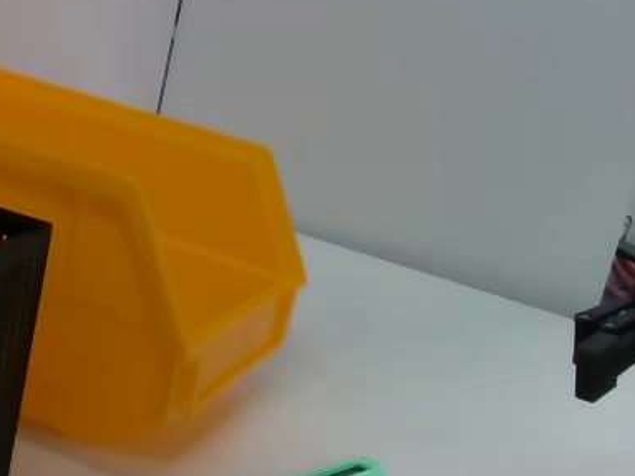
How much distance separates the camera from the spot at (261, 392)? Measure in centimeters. around 51.9 centimeters
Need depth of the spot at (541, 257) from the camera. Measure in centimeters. around 81.3 centimeters
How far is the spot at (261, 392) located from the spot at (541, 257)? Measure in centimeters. around 36.6 centimeters
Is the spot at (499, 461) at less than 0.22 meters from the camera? no
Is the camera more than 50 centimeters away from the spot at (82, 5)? yes
